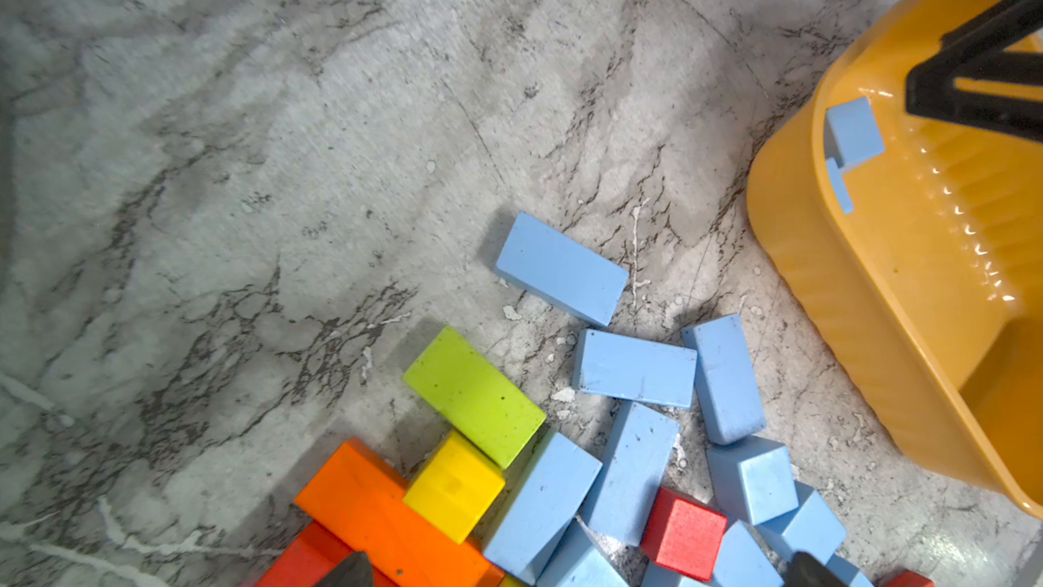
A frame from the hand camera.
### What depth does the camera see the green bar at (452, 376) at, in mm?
178 mm.

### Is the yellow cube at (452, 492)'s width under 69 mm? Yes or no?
Yes.

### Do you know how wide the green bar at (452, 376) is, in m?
0.029 m.

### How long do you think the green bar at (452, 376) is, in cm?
5.8 cm.

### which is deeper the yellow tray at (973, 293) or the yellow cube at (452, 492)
The yellow tray.

